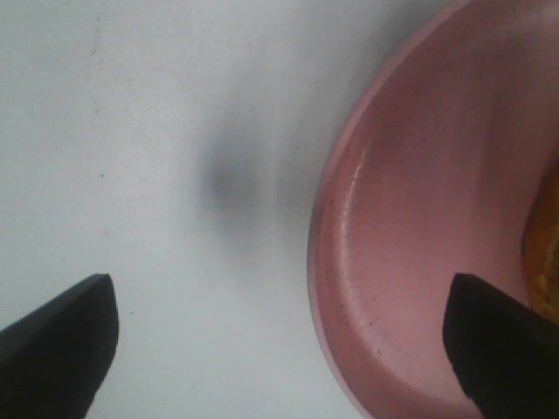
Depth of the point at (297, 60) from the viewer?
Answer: 15.5 cm from the camera.
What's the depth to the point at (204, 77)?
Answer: 15.6 cm.
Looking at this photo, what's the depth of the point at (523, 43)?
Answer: 15.6 cm from the camera.
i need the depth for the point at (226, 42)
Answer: Close to 15.3 cm.
